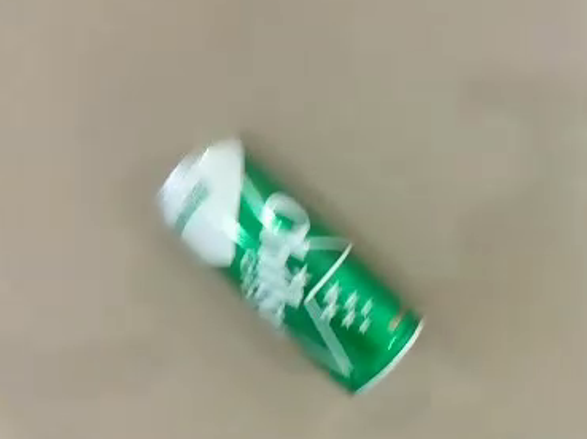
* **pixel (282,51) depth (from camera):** 10.6 inches
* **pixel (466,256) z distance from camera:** 10.5 inches
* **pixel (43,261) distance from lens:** 12.0 inches
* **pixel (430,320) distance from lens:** 10.8 inches
